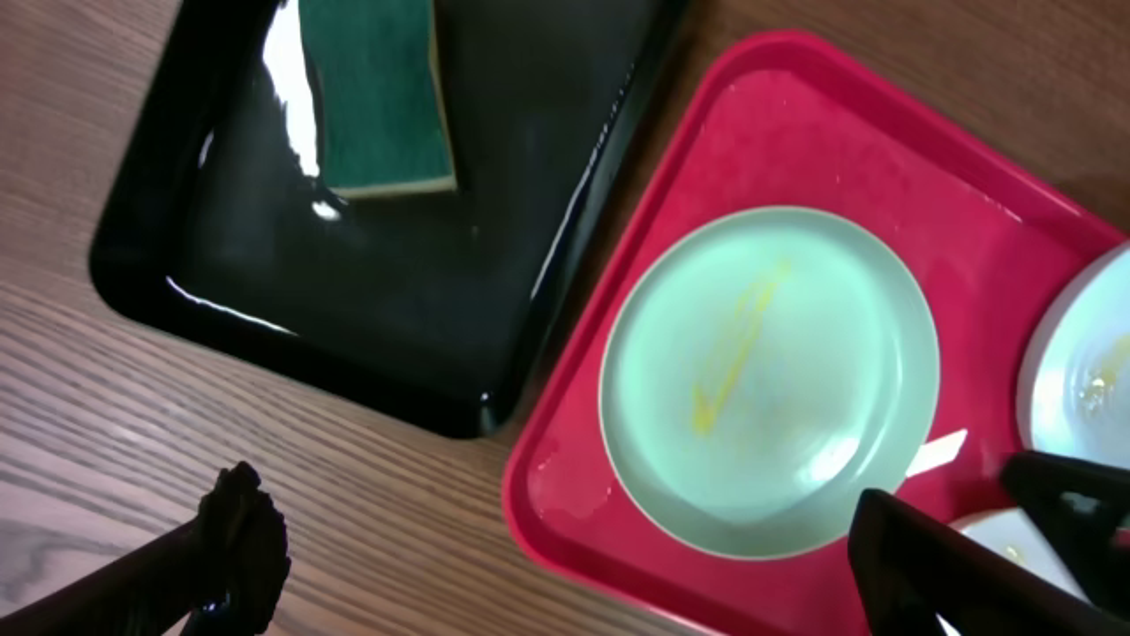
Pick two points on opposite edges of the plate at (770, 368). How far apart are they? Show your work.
Real size ≈ 18.4 cm
Opposite edges: (635, 500), (900, 262)
Size in pixels = √((900 - 635)² + (500 - 262)²) = 356 px
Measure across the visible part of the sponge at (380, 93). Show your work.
Real size ≈ 5.0 cm
Opposite edges: (322, 101), (440, 86)
Size in pixels = √((440 - 322)² + (101 - 86)²) = 119 px
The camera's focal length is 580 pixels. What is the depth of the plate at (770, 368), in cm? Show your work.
Depth = focal length · real size / size in pixels = 580 · 18.4 / 356 = 30.0 cm
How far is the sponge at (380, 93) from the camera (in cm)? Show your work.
Depth = focal length · real size / size in pixels = 580 · 5.0 / 119 = 24.4 cm
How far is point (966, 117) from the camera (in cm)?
31.1
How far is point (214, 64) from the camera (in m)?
0.249
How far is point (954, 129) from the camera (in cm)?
29.3
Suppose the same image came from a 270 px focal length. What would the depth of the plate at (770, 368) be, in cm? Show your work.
Depth = focal length · real size / size in pixels = 270 · 18.4 / 356 = 14.0 cm
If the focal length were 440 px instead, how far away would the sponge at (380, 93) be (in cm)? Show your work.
Depth = focal length · real size / size in pixels = 440 · 5.0 / 119 = 18.5 cm
